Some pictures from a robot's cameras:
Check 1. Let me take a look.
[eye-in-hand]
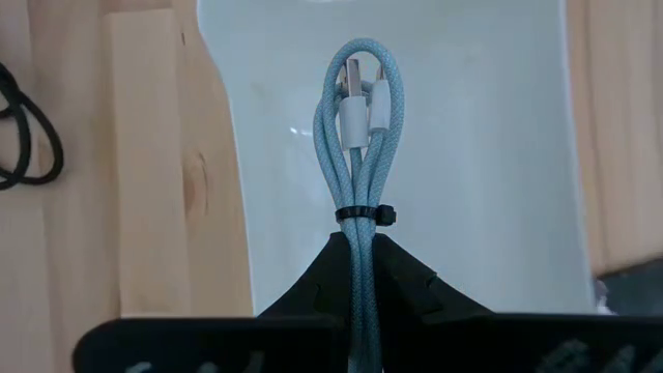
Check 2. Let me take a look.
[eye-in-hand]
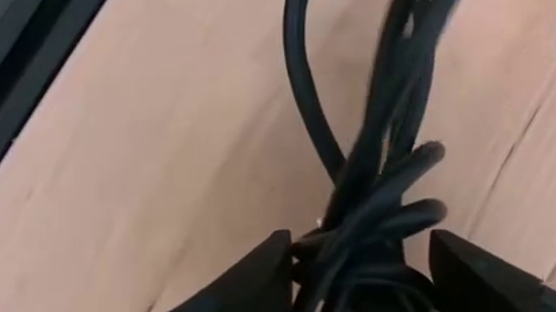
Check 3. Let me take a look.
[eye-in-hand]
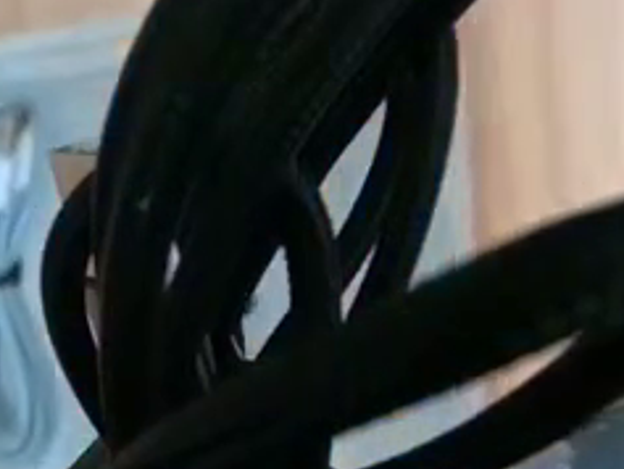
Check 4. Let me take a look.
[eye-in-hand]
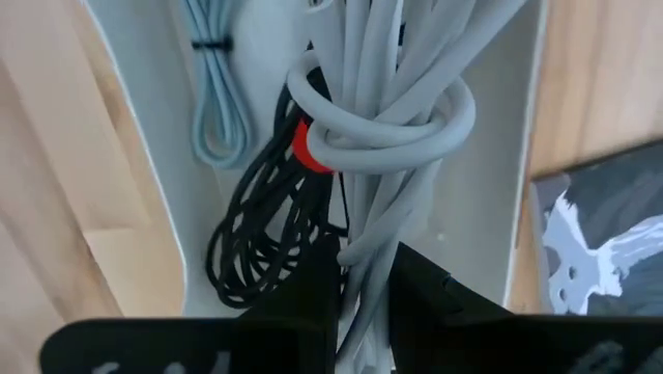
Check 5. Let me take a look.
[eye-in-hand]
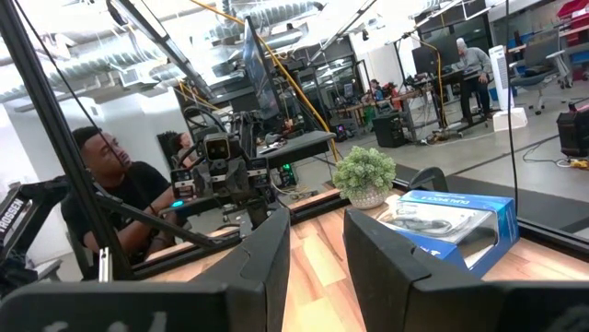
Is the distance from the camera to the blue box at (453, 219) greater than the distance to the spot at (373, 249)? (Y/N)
Y
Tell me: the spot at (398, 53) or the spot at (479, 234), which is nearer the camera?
the spot at (479, 234)
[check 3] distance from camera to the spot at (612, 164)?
about 30.8 cm
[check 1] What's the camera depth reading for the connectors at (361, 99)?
about 10.5 cm
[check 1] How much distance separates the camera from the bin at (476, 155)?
about 20.2 cm
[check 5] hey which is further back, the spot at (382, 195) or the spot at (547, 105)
the spot at (547, 105)
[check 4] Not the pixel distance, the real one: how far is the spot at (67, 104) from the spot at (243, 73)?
about 9.8 cm
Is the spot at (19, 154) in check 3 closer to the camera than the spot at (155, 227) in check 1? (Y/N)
N
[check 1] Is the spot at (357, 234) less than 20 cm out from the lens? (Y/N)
Y
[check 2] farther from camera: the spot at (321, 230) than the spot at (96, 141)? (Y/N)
N
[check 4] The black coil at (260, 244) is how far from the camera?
about 17.2 cm
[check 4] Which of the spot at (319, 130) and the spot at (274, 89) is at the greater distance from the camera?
the spot at (274, 89)
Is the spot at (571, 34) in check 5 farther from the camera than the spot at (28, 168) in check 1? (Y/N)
Y
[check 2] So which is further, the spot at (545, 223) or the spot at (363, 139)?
the spot at (545, 223)
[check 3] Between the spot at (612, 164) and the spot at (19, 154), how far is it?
about 19.1 cm
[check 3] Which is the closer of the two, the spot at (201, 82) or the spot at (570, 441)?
the spot at (201, 82)
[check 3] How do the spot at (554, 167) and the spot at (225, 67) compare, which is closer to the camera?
the spot at (225, 67)
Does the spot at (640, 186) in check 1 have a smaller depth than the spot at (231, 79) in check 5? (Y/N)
Y
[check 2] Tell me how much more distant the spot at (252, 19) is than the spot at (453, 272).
about 3.3 cm
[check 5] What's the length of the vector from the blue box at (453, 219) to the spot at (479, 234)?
about 3.5 cm
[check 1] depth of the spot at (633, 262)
about 20.1 cm
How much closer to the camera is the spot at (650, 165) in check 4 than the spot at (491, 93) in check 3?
10.2 cm
